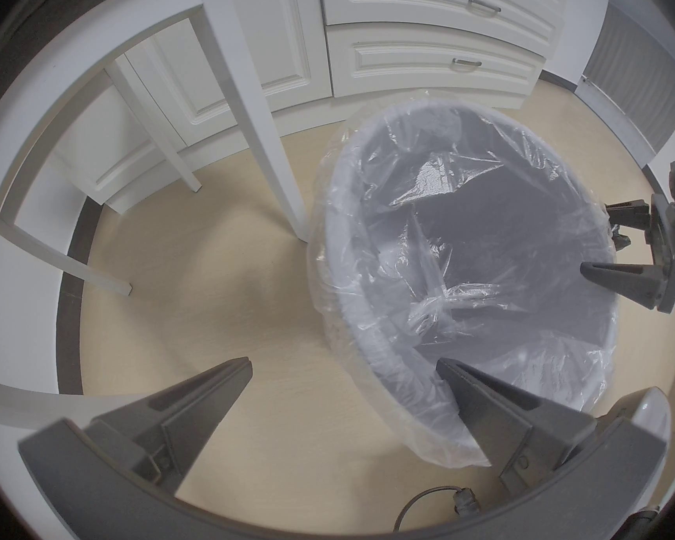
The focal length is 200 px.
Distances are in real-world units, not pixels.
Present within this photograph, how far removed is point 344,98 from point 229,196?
0.390 meters

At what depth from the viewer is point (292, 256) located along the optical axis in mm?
368

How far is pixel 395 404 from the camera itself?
0.075 metres

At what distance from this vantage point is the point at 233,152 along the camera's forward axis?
49.0cm

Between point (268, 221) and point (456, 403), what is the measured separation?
0.414 m

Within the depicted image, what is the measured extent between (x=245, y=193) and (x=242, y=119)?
32.1cm

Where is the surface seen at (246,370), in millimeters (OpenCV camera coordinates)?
(-45, 50, 90)

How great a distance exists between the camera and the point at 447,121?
0.423 feet

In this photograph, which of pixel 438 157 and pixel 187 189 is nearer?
pixel 438 157

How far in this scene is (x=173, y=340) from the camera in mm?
332

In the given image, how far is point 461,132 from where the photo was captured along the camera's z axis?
137 millimetres

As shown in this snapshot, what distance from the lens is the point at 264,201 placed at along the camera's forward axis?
1.379 feet

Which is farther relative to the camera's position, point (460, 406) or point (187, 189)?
point (187, 189)

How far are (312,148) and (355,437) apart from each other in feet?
2.006

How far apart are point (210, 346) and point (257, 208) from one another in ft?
0.960

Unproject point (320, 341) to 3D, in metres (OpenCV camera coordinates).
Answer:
(-0.027, 0.114, 0.313)

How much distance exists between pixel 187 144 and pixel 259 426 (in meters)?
0.650

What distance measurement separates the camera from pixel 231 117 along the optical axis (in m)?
0.386

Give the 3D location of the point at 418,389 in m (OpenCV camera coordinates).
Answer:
(0.034, 0.051, 0.076)

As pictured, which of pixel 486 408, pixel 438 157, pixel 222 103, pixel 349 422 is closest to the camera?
pixel 486 408

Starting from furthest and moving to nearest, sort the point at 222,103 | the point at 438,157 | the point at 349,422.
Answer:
the point at 222,103, the point at 349,422, the point at 438,157

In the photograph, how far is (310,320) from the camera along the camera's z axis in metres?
0.326

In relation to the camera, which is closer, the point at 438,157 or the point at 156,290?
the point at 438,157
